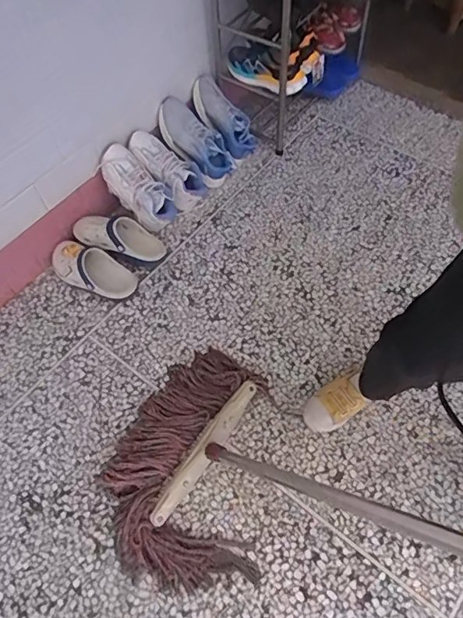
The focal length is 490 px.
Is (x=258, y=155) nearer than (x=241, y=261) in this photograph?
No

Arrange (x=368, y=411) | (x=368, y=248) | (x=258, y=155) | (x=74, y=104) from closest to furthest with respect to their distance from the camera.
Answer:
(x=368, y=411), (x=74, y=104), (x=368, y=248), (x=258, y=155)

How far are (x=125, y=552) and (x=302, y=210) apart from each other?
1.306 metres

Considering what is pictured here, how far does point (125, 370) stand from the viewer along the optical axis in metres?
1.453

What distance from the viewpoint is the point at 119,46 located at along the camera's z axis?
66.38 inches

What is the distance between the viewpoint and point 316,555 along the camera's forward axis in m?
1.139

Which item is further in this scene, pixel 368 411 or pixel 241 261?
pixel 241 261

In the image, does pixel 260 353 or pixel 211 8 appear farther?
pixel 211 8

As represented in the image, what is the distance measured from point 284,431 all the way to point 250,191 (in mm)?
1042

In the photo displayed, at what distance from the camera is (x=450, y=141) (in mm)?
2318

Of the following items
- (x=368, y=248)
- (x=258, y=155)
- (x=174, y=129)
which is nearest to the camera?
(x=368, y=248)

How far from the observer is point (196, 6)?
6.676ft

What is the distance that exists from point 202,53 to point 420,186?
1077mm

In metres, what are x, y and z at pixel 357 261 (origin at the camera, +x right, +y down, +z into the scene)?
(0.435, -0.163, 1.699)

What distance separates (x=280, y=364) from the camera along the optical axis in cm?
141.9

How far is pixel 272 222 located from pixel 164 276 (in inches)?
18.24

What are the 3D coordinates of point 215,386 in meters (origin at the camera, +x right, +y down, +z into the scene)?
(-0.044, 0.212, 1.347)

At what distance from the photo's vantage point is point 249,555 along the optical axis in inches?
45.29

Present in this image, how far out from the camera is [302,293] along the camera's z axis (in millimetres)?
1589

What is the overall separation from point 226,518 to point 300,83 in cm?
165.8

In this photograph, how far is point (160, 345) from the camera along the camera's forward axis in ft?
4.890

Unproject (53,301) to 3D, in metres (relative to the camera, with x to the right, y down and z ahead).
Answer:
(-0.603, -0.025, 1.666)

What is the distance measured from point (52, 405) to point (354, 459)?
0.856 m
